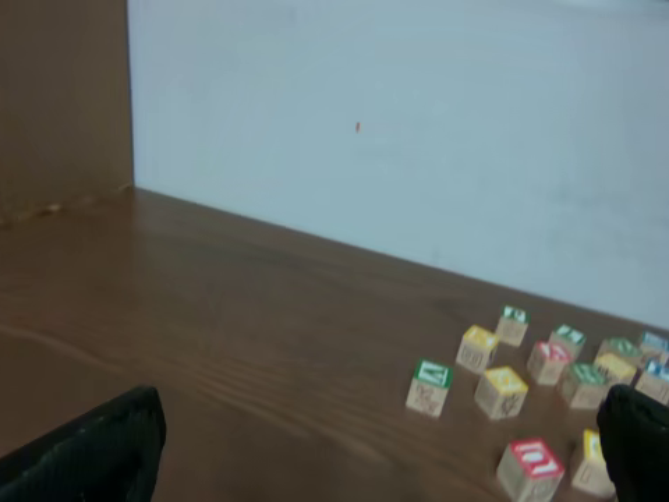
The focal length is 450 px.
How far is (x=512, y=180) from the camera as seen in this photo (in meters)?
0.558

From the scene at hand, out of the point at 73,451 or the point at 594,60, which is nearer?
the point at 73,451

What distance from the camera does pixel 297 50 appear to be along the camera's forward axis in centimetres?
59.3

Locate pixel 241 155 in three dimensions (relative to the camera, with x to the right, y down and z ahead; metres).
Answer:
(-0.133, -0.138, 0.673)

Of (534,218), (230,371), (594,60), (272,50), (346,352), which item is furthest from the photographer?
(272,50)

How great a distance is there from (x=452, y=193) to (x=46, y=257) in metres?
0.484

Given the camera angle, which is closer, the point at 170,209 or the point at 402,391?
the point at 402,391

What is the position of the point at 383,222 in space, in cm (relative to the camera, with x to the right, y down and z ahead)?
(7.1, -4.0, 63.4)

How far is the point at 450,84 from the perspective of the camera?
0.543 meters

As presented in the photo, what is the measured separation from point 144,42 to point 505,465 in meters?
0.687

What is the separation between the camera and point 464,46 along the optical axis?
0.524 m

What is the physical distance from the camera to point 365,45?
56.2 centimetres

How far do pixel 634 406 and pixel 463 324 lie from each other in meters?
0.443

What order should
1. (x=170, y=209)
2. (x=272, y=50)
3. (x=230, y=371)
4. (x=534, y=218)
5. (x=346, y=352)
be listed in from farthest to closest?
1. (x=170, y=209)
2. (x=272, y=50)
3. (x=534, y=218)
4. (x=346, y=352)
5. (x=230, y=371)

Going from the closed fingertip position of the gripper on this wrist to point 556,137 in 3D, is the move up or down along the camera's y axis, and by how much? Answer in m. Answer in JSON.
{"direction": "up", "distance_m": 0.172}

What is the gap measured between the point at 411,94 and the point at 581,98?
0.201 meters

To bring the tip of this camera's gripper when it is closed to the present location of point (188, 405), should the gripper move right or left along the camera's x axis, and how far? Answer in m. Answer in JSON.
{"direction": "left", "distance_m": 0.119}

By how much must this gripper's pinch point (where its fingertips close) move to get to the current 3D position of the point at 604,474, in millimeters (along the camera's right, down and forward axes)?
(187, 129, 213)

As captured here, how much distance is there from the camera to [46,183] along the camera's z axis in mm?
627

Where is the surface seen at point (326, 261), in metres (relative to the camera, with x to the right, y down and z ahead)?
(-0.009, 0.014, 0.610)

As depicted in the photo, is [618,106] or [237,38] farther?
[237,38]

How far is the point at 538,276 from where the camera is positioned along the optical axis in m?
0.591

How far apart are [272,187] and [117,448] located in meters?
0.606

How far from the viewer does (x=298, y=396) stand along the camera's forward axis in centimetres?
37.8

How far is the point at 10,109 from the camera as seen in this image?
0.562 m

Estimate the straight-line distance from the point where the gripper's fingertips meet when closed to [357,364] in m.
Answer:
0.337

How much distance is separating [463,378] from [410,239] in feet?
0.827
